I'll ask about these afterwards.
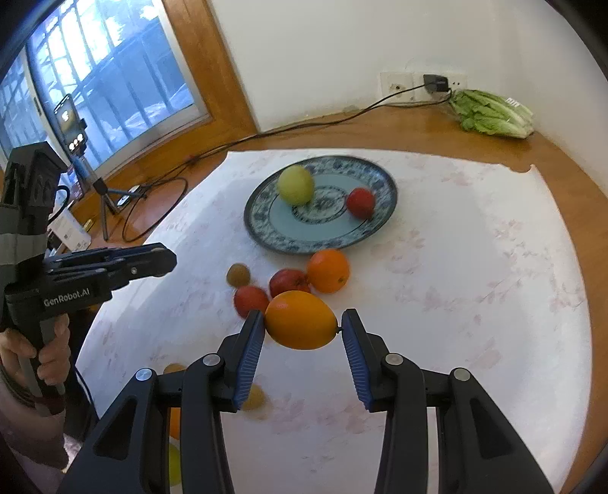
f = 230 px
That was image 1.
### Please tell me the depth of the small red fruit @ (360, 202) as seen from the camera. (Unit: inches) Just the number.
8.6

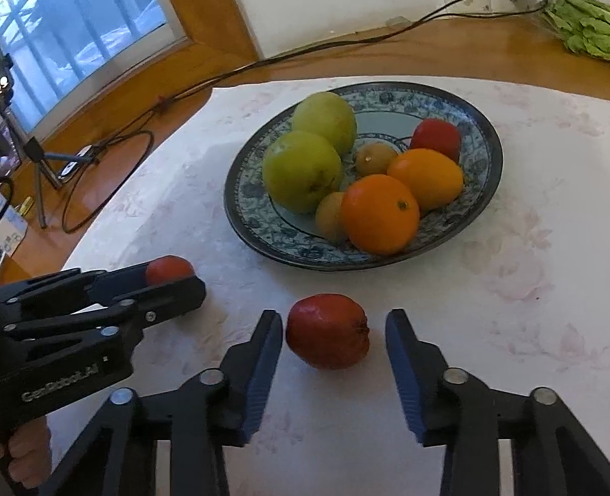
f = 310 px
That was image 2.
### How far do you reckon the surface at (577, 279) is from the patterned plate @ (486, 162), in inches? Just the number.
3.3

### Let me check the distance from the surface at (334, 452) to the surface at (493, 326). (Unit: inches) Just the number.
3.4

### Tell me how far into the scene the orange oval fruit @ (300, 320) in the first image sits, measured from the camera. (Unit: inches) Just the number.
4.3

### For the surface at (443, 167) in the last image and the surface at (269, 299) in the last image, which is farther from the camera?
surface at (269, 299) in the last image

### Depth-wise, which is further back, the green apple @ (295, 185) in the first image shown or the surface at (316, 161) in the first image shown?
surface at (316, 161) in the first image shown

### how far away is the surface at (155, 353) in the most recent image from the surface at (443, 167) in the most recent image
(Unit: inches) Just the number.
7.4

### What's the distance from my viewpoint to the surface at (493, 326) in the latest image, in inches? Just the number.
4.4

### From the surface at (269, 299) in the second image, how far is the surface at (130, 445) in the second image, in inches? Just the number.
4.4

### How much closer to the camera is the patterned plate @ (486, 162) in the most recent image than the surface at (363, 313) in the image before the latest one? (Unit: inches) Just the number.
1.1

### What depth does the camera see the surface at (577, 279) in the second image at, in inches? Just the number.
4.1

